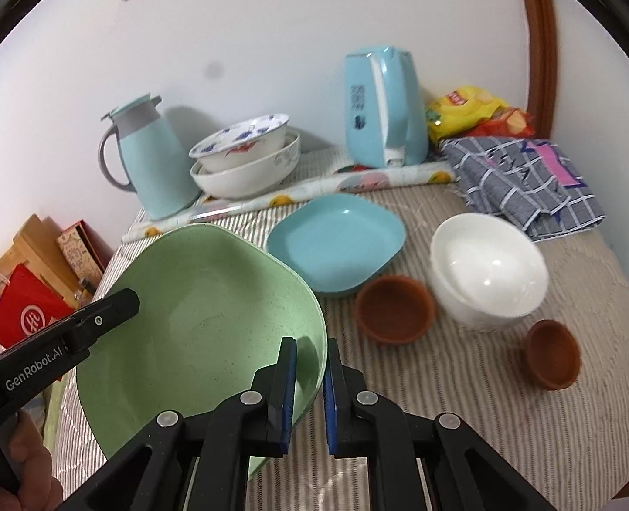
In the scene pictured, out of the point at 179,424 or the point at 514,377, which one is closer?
the point at 179,424

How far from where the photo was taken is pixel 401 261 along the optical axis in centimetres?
29.4

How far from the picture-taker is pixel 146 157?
380 millimetres

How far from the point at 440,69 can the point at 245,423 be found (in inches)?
24.58

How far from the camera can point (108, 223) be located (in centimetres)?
61.0

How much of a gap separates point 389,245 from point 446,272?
79 mm

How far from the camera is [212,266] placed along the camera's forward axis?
0.513ft

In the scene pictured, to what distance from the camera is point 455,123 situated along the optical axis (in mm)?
392

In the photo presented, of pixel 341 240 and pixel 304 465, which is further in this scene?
pixel 341 240

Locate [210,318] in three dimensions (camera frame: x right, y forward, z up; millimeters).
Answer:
(-63, 151, -38)

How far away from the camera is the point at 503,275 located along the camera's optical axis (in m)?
0.227

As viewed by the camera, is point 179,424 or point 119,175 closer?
point 179,424

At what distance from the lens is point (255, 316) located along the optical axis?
0.141 meters

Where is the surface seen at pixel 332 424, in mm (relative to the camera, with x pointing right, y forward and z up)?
(6, 67, -49)

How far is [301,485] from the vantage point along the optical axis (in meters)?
0.154

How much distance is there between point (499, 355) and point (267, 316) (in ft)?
0.707

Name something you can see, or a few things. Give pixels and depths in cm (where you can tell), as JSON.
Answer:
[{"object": "blue plate", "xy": [336, 242], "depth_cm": 32.3}, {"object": "checked cloth", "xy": [526, 181], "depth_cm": 30.0}, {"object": "white bowl", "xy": [489, 271], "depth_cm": 23.8}, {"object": "red bag", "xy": [29, 316]}, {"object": "green plate", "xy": [203, 312], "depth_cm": 15.3}]
